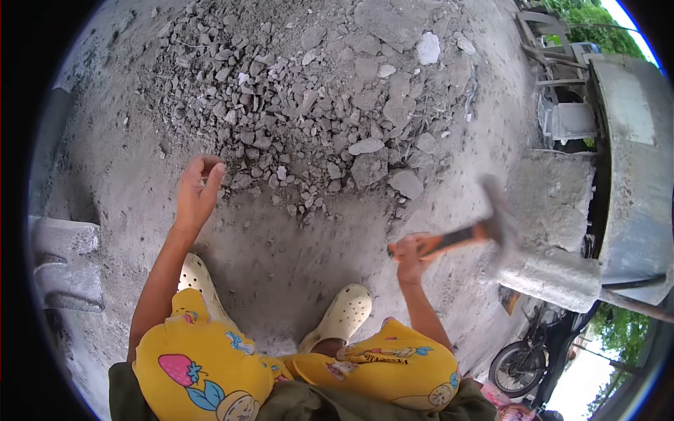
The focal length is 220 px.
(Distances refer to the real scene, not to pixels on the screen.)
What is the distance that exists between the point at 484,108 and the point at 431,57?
47.5 centimetres

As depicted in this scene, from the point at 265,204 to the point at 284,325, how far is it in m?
0.299

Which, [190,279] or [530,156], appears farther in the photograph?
[530,156]

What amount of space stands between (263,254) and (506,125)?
105.3cm

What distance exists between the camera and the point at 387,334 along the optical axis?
0.313 m

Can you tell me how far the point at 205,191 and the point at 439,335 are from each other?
47.3cm

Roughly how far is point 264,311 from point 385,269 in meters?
0.326

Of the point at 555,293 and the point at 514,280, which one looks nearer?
the point at 555,293

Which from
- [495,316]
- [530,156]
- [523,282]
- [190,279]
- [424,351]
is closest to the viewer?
[424,351]

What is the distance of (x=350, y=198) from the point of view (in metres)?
0.478

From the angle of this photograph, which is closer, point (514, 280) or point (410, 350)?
point (410, 350)

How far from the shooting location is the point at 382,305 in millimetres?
586

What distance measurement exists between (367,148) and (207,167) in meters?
0.295

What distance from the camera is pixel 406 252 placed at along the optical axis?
13.97 inches

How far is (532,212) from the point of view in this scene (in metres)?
0.702

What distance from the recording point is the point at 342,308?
0.473m

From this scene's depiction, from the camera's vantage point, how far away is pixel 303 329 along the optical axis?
1.598ft

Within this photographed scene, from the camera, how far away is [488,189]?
204mm

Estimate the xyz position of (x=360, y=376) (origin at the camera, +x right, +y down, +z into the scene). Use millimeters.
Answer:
(0, 206, 219)

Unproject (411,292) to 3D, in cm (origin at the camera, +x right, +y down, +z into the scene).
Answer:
(9.2, 14.2, 36.9)

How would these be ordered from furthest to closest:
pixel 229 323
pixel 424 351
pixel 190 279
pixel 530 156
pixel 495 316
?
pixel 495 316 → pixel 530 156 → pixel 229 323 → pixel 190 279 → pixel 424 351

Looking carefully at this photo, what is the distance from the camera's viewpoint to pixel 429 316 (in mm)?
365

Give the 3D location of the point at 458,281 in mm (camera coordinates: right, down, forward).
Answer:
(390, 264, 770)
